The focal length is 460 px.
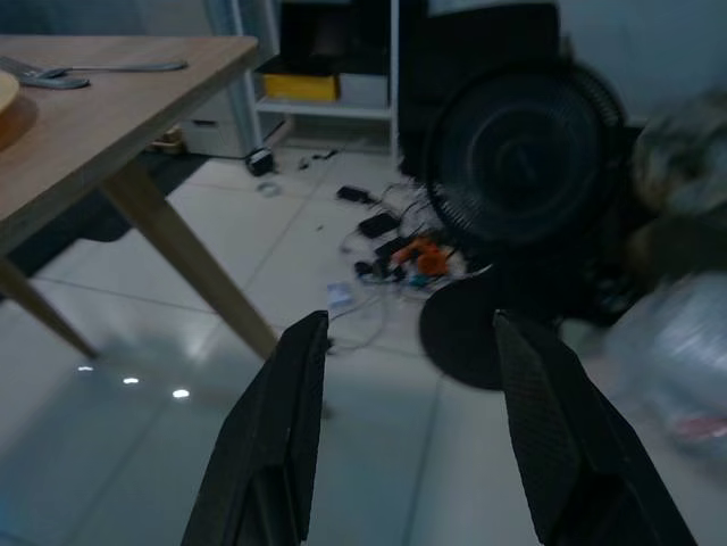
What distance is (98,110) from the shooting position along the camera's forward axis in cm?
37.3

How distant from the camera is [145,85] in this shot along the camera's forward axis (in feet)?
1.312

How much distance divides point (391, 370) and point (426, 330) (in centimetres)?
13.0

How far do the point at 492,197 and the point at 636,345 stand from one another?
1.284 feet

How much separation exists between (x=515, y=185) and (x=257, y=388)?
0.744 m

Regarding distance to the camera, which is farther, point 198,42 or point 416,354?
point 416,354

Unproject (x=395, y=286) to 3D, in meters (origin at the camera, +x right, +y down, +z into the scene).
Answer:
(0.084, 0.046, 1.183)

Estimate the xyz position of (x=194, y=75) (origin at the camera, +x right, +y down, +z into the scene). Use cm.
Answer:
(-14.7, -16.8, 40.2)

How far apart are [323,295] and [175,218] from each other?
2.213ft

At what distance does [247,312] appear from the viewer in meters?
0.672

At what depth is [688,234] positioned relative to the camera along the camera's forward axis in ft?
2.763

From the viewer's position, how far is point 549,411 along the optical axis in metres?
0.079

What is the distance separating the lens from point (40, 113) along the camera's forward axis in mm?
381

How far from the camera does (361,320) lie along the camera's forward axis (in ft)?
3.647

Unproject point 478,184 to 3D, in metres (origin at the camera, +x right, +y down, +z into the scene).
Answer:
(0.191, -0.137, 0.763)

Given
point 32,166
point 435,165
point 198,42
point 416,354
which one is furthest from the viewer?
point 416,354

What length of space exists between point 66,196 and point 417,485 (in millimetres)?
743

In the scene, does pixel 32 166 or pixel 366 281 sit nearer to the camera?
pixel 32 166

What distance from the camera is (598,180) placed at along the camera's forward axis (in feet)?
2.402

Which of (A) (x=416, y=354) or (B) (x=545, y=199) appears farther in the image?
(A) (x=416, y=354)

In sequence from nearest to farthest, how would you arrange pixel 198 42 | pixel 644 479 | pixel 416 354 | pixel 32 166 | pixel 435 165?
1. pixel 644 479
2. pixel 32 166
3. pixel 198 42
4. pixel 435 165
5. pixel 416 354

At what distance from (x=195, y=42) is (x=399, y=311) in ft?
2.561

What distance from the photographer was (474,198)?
762 mm
